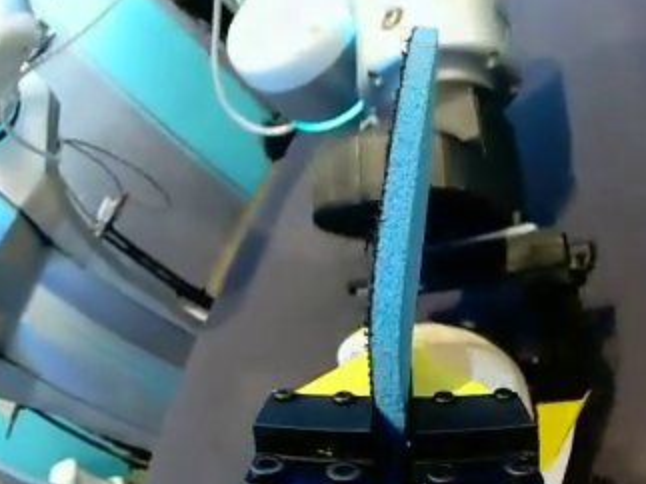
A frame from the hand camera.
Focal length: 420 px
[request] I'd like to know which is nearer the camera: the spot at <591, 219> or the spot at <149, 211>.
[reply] The spot at <591, 219>
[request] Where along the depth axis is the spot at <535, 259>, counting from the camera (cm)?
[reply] Approx. 16.0 cm
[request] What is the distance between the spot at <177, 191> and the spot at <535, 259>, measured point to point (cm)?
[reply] Approx. 243.9 cm
